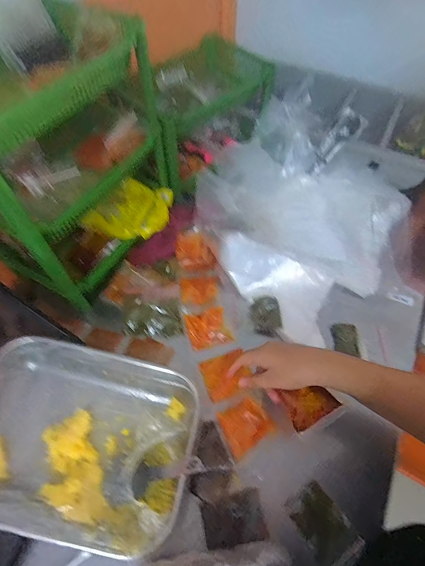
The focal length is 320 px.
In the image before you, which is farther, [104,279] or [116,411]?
[104,279]

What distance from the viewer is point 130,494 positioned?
0.370 meters

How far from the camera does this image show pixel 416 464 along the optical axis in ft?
1.384

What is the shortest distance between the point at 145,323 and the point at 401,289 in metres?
0.477

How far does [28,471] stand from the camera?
0.400m

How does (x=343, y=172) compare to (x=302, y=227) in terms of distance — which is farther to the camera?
(x=343, y=172)

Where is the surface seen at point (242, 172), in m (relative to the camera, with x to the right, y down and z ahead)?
(0.063, -0.229, 0.653)

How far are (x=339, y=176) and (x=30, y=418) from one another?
74.6 centimetres

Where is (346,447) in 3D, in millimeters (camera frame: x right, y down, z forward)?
(188, 232, 444)

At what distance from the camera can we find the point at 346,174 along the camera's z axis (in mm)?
719

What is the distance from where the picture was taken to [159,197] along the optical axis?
62.3cm

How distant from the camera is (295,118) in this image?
70.4 cm

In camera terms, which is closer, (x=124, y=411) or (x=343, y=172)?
(x=124, y=411)

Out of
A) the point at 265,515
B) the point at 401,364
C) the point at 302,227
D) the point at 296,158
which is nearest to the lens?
the point at 265,515

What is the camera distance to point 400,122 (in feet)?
2.375

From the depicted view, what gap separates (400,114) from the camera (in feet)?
2.342

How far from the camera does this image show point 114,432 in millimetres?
457

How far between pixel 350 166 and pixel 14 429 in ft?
2.626

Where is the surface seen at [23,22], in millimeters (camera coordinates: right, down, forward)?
(-246, -339, 409)

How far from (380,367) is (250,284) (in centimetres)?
24.9

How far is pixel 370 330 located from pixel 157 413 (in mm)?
389

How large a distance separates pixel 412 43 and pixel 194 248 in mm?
738

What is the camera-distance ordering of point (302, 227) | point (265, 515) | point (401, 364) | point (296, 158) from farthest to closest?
point (296, 158), point (302, 227), point (401, 364), point (265, 515)
